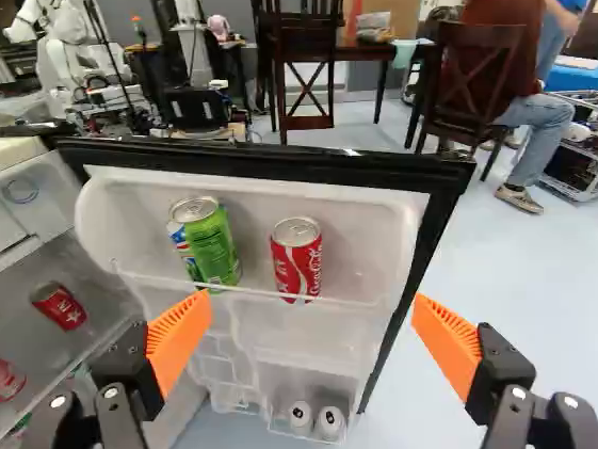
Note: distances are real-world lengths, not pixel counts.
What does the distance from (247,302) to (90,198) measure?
222mm

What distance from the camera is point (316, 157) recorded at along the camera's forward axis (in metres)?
0.25

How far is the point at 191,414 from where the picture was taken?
27.96 inches

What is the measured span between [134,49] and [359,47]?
6.587 ft

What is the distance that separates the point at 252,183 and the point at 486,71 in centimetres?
151.8

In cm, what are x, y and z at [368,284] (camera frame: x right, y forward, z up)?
(9.2, 32.7, -7.9)

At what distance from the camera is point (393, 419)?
0.70 metres

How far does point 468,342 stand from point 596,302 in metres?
1.50

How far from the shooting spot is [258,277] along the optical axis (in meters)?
0.36

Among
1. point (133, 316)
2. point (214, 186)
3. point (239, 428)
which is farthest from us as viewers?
point (239, 428)

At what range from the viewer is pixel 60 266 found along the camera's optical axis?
631 millimetres

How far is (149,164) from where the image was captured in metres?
0.31

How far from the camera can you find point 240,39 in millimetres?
2631

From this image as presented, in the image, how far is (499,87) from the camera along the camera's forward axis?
1.18 m

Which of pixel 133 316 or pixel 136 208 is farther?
pixel 133 316

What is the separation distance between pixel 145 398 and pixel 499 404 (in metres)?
0.15

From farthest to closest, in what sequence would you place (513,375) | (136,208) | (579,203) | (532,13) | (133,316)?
(579,203), (532,13), (133,316), (136,208), (513,375)

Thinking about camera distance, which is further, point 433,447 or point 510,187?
point 510,187

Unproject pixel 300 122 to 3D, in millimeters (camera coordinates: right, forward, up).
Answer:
(13, 1919, 743)

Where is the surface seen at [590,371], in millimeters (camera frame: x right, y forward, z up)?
(1018, 759, -513)

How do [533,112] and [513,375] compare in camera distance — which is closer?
[513,375]

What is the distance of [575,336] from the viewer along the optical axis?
2.830 ft

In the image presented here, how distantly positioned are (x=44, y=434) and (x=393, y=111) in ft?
11.99
